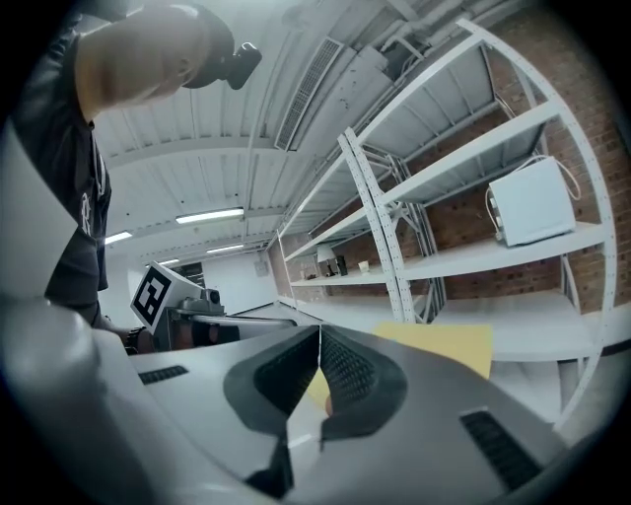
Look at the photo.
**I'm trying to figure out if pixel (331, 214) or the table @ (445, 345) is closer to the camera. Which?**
the table @ (445, 345)

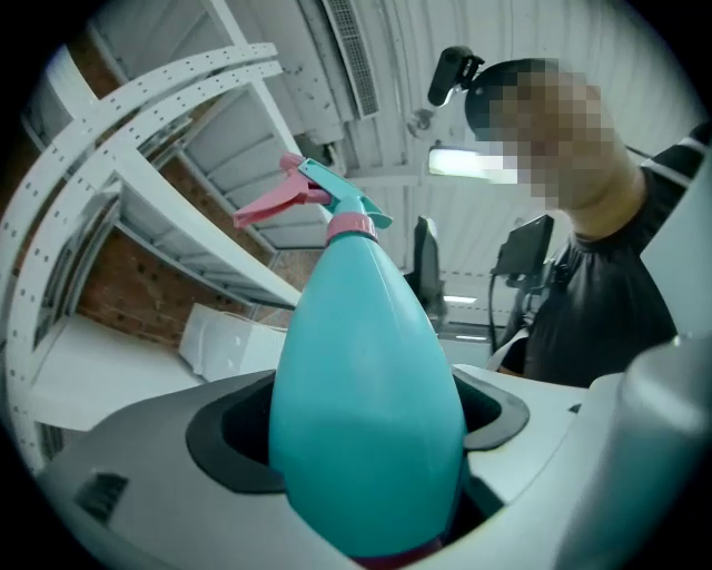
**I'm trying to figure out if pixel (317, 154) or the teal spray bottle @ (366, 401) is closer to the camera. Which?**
the teal spray bottle @ (366, 401)

